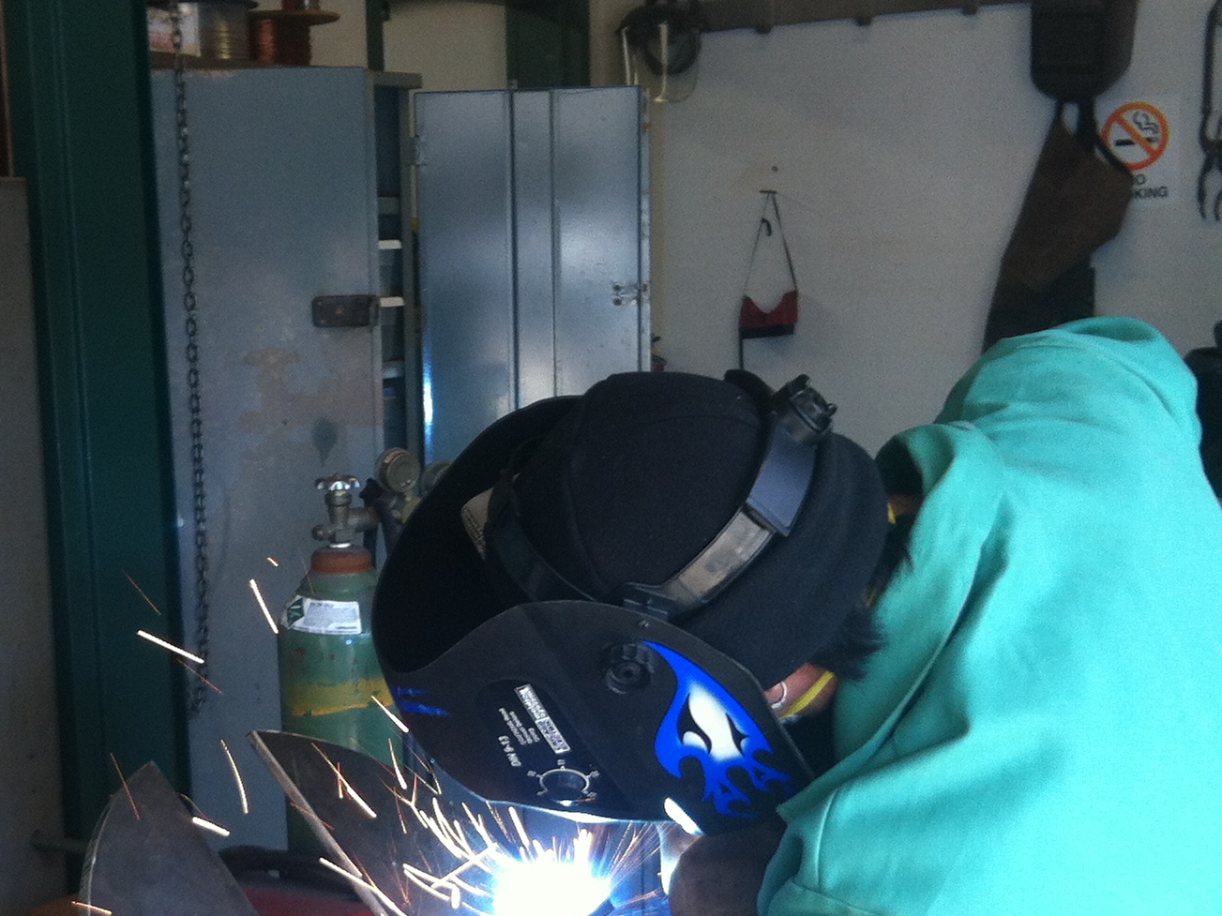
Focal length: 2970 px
Q1. Judging by the image, how wide do you think the black welding helmet located at (630, 596) is? Reply in plain English.
A1. I'd say 0.9ft.

Q2. Quick one: depth of the black welding helmet located at (630, 596)? Reply in plain English.
A2. It's 5.7ft away.

